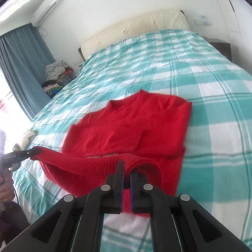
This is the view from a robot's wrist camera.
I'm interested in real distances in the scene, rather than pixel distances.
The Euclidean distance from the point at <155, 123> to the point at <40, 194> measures 41.2 cm.
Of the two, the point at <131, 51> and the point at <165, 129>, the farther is the point at <131, 51>.
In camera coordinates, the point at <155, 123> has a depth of 27.6 cm.
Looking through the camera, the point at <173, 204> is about 6.0 cm away.
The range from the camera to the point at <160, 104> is 30.7 cm.
